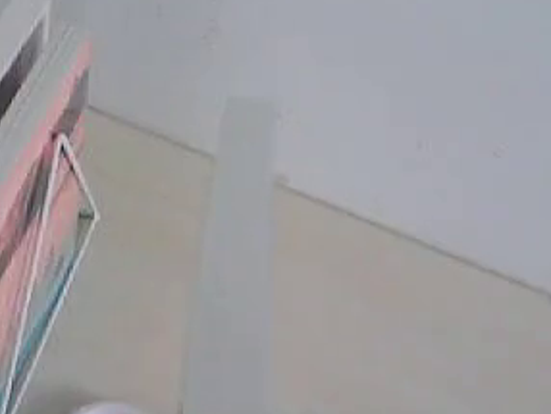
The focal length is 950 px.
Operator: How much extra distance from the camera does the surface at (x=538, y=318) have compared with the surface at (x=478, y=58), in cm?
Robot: 11.7
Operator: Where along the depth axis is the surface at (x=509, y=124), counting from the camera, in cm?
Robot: 60.8
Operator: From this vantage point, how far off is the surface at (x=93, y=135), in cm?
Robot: 71.6
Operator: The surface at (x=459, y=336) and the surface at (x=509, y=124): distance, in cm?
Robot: 15.7
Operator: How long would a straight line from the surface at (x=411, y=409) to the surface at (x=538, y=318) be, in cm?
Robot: 13.3
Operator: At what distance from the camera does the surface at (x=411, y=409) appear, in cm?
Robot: 62.7
